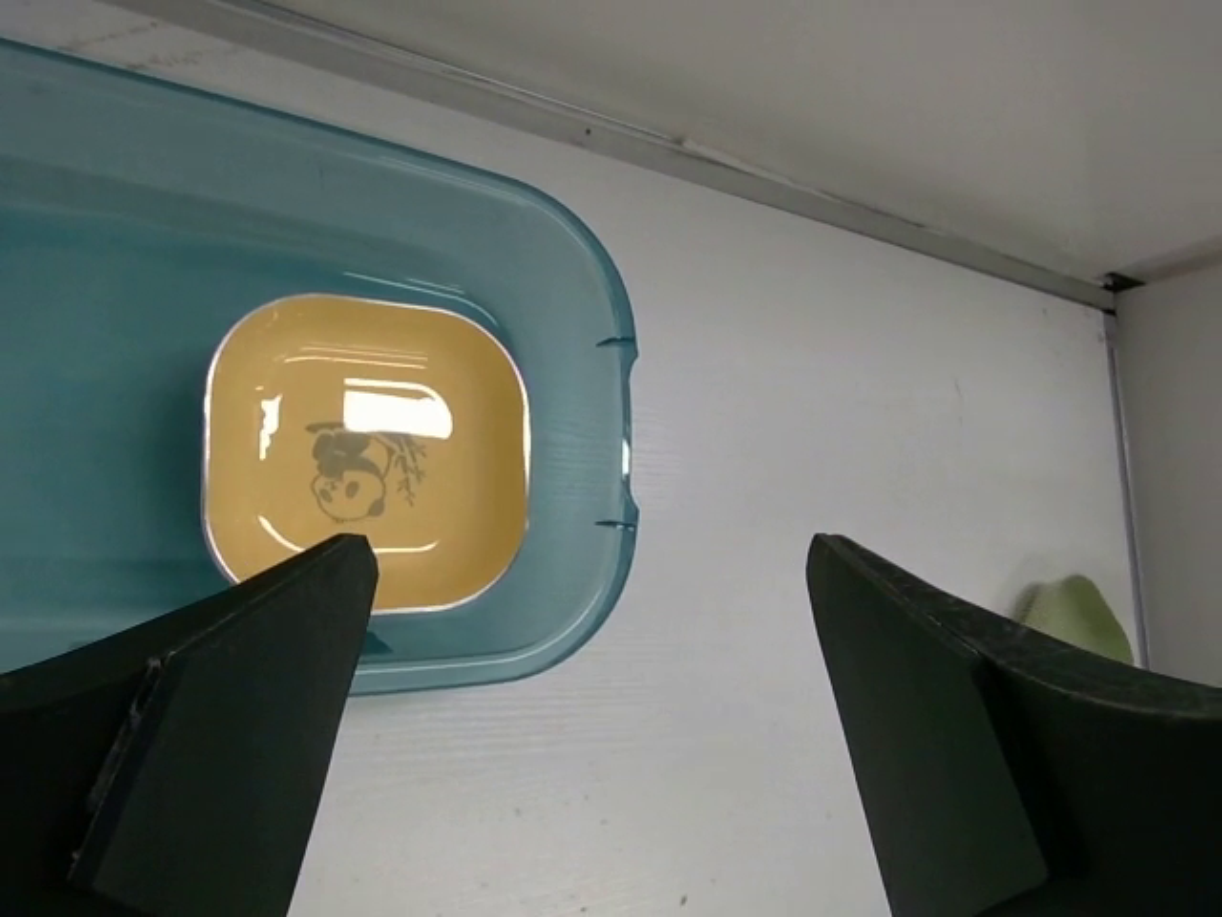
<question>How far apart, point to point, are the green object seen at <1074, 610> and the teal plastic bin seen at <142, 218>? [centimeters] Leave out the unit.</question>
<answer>79.5</answer>
